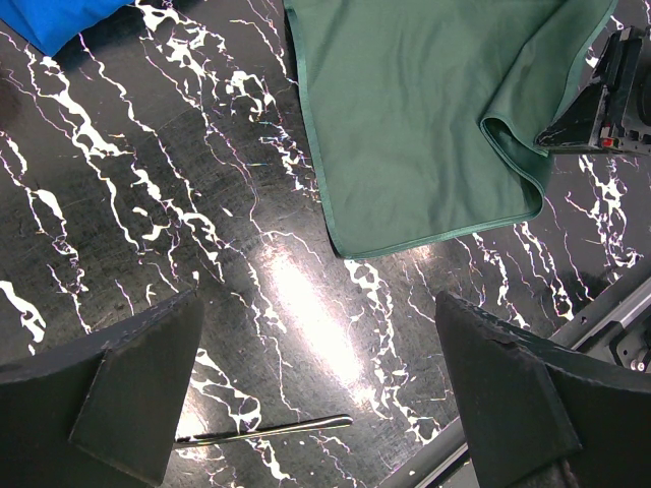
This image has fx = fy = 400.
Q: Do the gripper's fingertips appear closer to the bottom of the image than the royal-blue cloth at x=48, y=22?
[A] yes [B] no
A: A
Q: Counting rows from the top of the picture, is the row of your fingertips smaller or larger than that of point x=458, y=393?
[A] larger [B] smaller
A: B
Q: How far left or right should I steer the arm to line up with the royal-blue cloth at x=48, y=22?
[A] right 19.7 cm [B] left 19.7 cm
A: B
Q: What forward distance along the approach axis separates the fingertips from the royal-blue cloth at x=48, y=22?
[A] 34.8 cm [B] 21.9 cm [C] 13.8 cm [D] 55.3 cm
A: B
